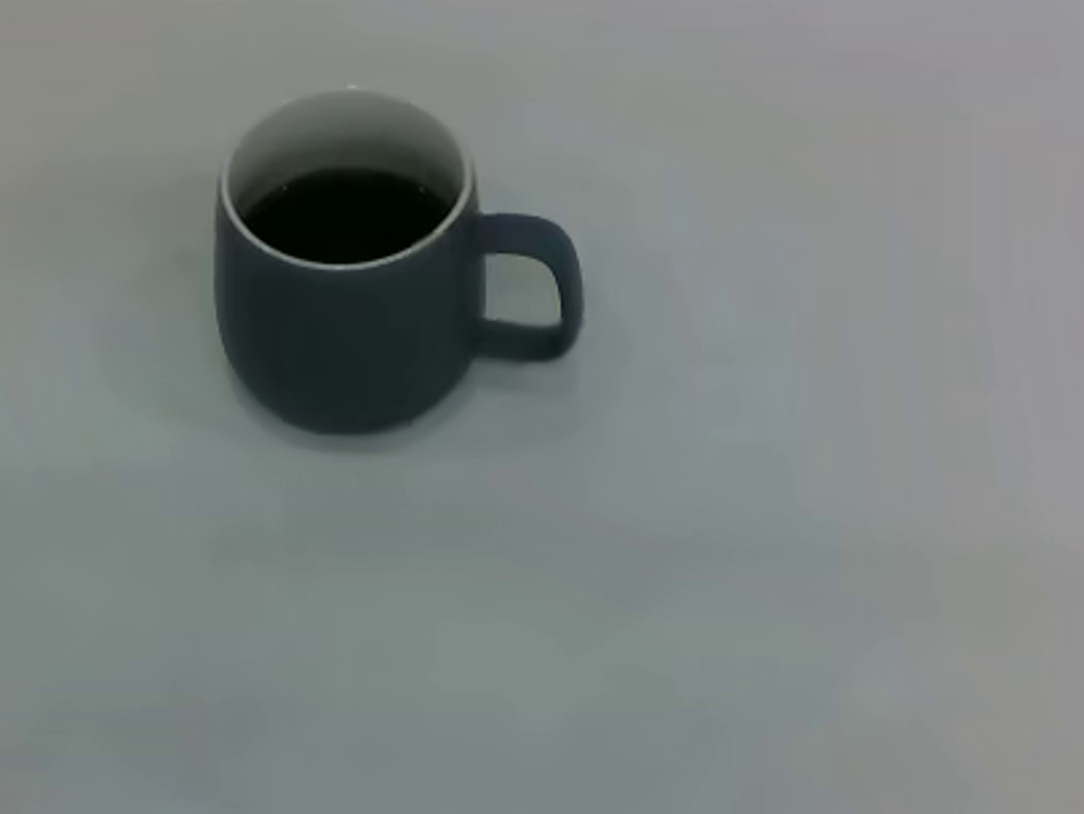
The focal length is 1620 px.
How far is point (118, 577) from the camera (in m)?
0.538
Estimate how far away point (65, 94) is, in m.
0.646
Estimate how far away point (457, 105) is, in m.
0.641
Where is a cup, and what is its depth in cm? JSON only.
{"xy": [351, 321], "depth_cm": 51.2}
